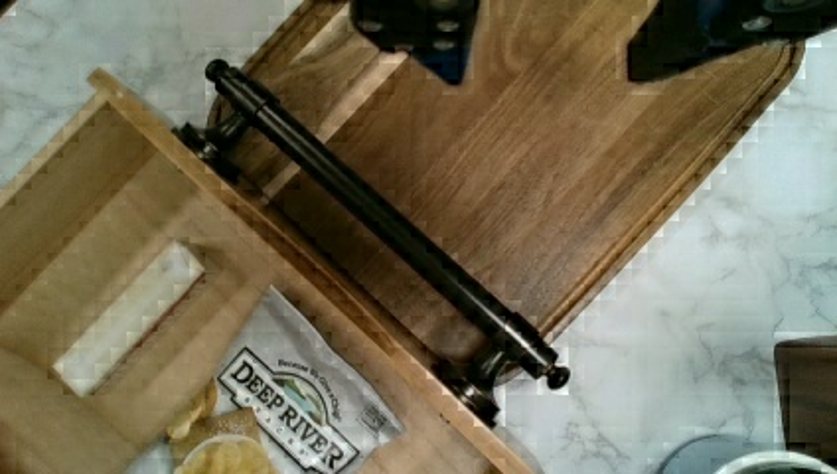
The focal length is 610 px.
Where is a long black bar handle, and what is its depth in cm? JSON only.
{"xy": [383, 224], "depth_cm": 37.8}
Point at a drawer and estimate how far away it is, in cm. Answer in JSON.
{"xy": [117, 297], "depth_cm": 44.0}
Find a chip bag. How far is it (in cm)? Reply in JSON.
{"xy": [287, 405], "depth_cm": 39.3}
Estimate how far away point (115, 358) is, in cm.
40.4
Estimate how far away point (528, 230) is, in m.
0.445
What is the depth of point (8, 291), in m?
0.434
